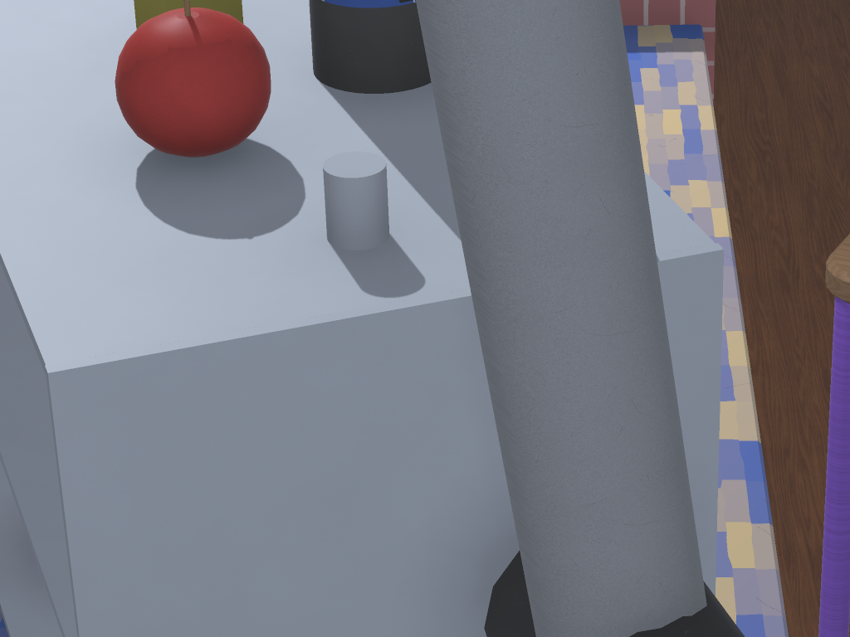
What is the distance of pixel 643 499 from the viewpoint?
0.88 m

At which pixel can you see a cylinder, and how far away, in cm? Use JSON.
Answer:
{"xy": [356, 201], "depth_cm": 96.1}

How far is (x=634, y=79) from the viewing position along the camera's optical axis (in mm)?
1860

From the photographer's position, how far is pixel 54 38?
1.18 m

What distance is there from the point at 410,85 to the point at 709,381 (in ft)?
0.69

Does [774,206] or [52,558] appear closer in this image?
[52,558]

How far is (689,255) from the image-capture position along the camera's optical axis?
0.96 m

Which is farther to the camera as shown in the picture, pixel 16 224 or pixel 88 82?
pixel 88 82

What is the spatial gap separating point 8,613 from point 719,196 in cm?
62.0

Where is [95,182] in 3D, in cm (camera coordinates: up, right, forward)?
(5.5, -13.4, 103.4)

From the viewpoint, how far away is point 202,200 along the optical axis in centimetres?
101.6

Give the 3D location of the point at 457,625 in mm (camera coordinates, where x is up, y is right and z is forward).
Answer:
(-122, 13, 1001)

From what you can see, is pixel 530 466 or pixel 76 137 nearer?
pixel 530 466

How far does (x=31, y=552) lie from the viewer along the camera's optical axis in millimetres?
1317

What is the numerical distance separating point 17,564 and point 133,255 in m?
0.38

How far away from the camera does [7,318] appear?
1.24m

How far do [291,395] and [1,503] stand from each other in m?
0.47

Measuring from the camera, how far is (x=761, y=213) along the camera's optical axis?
333.8 centimetres
